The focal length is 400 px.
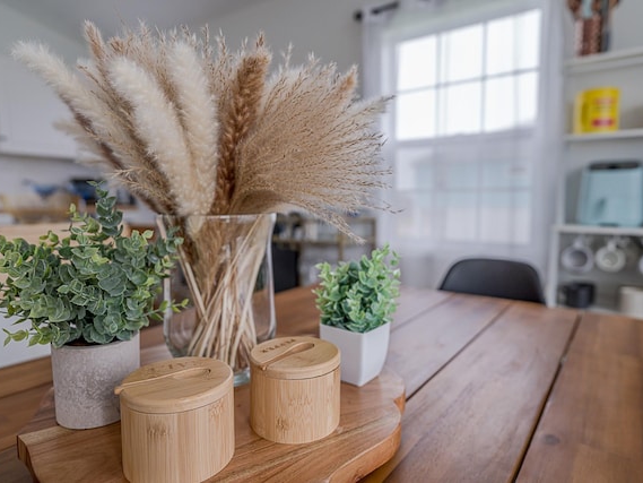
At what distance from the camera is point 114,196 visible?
17.0 inches

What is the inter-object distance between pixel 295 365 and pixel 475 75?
2441 mm

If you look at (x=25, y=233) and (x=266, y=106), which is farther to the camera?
(x=25, y=233)

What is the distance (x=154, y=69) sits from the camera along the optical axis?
0.48 m

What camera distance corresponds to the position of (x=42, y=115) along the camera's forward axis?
381 centimetres

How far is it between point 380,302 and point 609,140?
213cm

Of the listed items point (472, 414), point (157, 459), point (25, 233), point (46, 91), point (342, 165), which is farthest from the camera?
point (46, 91)

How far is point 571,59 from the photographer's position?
6.55 ft

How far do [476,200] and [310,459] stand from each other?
7.48 feet

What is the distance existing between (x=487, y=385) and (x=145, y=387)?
0.55 m

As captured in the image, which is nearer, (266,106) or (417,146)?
(266,106)

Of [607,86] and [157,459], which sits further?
[607,86]

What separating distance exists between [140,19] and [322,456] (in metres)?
0.53

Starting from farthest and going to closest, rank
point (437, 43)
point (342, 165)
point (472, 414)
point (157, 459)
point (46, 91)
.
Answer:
point (46, 91) > point (437, 43) > point (472, 414) > point (342, 165) > point (157, 459)

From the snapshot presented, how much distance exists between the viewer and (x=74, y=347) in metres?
0.44

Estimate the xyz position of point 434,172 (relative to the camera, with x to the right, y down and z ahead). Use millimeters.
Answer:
(730, -445, 2590)

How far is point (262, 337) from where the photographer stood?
2.07 feet

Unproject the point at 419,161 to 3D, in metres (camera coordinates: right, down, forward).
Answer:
(0.65, -0.53, 2.67)

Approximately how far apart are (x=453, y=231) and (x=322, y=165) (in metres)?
2.20

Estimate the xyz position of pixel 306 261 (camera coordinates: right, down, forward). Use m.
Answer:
(-0.12, 0.16, 3.26)

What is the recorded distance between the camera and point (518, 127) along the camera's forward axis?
7.37 ft

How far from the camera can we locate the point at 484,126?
237cm

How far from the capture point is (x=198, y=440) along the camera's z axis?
0.37 meters
